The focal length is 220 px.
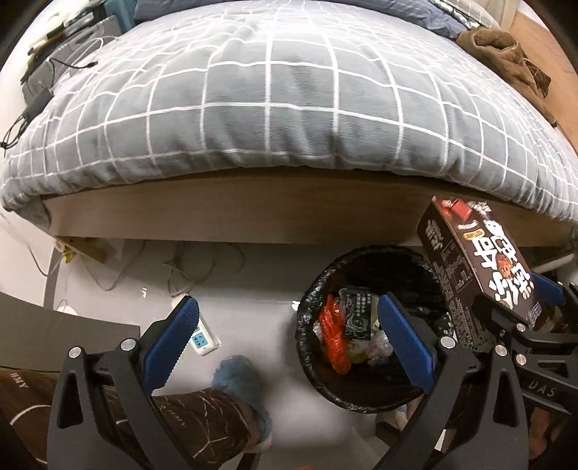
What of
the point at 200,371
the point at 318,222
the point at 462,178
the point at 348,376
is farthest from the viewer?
the point at 200,371

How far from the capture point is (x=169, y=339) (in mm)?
77

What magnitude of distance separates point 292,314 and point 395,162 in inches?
18.79

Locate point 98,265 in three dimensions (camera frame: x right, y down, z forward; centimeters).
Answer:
(-69.3, 10.1, 59.3)

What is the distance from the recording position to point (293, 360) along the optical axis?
19.73 inches

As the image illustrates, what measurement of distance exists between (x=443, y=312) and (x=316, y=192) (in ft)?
1.04

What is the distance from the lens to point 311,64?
0.408 ft

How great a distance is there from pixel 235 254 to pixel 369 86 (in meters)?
0.55

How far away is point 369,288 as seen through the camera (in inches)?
17.80

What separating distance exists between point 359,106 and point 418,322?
0.449 feet

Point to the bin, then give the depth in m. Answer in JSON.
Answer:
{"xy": [368, 325], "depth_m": 0.430}

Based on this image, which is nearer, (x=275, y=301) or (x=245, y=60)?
(x=245, y=60)

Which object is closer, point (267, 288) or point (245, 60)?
point (245, 60)

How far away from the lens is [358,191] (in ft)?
0.71

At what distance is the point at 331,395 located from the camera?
257mm

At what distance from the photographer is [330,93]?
0.418 feet

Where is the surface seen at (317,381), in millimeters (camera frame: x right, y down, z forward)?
(44, 203, 266)

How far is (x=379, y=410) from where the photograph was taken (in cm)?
24.2
